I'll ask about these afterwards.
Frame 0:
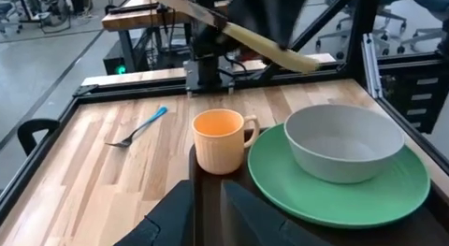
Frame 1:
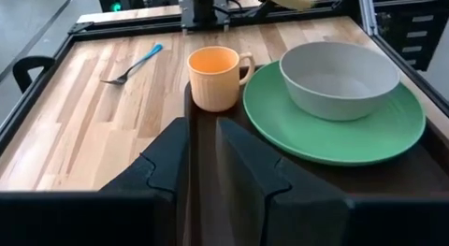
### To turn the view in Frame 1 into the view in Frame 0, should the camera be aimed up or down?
up

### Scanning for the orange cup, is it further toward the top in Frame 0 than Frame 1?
no

